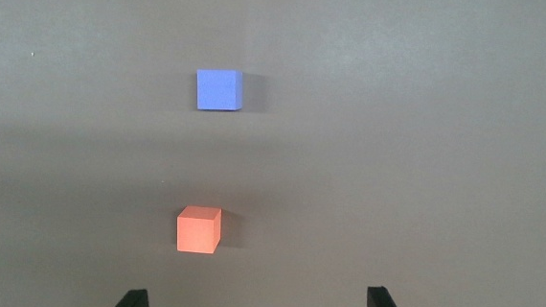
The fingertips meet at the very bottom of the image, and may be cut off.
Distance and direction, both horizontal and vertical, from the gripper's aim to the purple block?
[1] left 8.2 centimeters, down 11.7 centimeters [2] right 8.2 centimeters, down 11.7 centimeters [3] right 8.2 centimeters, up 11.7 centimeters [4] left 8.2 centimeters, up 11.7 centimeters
[4] left 8.2 centimeters, up 11.7 centimeters
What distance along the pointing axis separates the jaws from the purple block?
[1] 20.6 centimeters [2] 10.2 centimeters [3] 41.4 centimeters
[3] 41.4 centimeters
